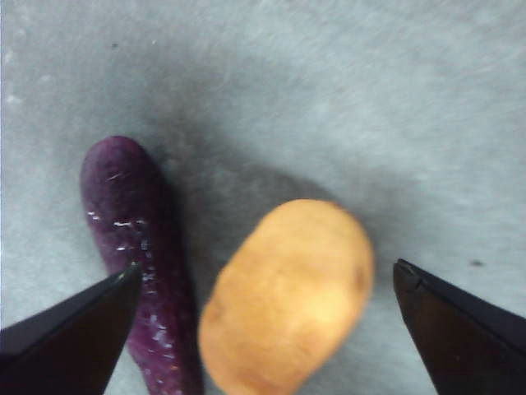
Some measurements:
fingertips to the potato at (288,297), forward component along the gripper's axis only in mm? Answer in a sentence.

Depth-wise, along the approach, the potato at (288,297) lies in front of the fingers by 8 mm.

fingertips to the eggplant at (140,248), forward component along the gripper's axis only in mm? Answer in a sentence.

Depth-wise, along the approach, the eggplant at (140,248) lies in front of the fingers by 58 mm.

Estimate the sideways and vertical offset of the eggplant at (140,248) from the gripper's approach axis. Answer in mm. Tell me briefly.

The gripper should go 67 mm left and 21 mm down.

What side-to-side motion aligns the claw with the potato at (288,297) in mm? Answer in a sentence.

The lateral shift required before the jaws line up with the potato at (288,297) is 7 mm right.

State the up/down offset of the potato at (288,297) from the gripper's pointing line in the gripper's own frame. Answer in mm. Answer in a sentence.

For the arm to point straight at the potato at (288,297), its up/down shift in the gripper's own frame is 16 mm down.

